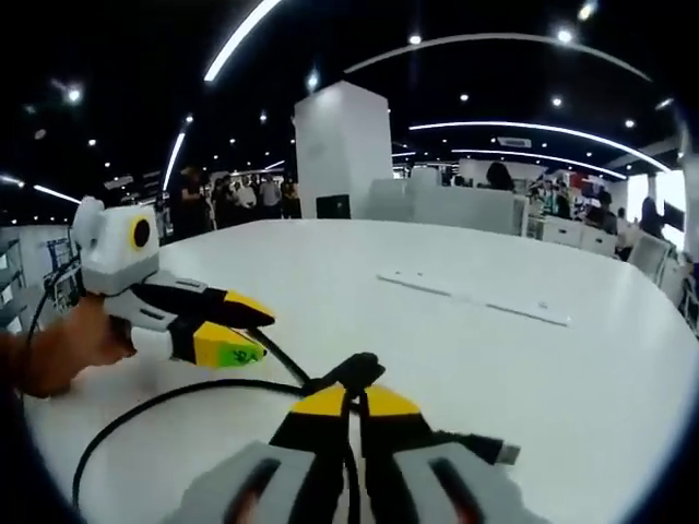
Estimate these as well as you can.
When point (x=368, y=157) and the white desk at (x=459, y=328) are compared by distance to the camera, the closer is the white desk at (x=459, y=328).
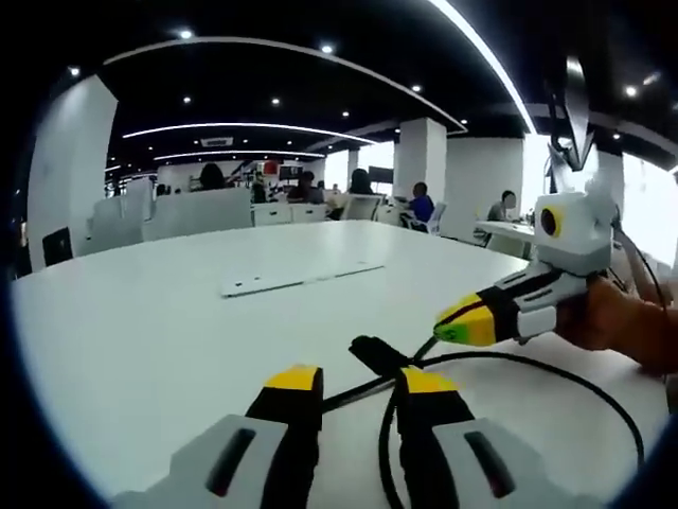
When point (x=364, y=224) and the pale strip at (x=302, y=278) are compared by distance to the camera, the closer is the pale strip at (x=302, y=278).
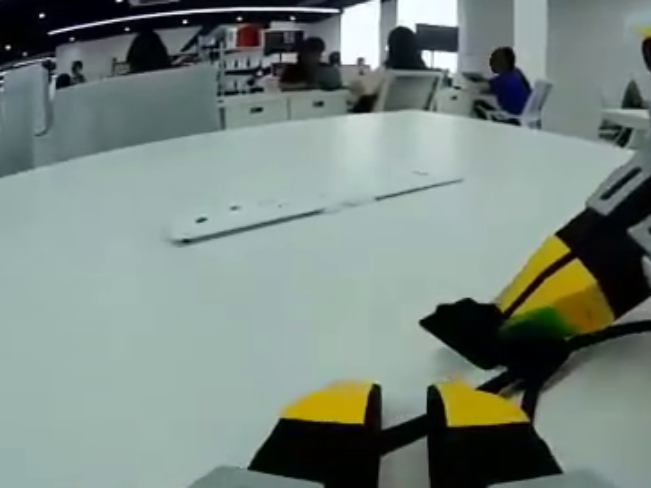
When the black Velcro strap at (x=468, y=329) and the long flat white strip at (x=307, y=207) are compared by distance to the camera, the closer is the black Velcro strap.
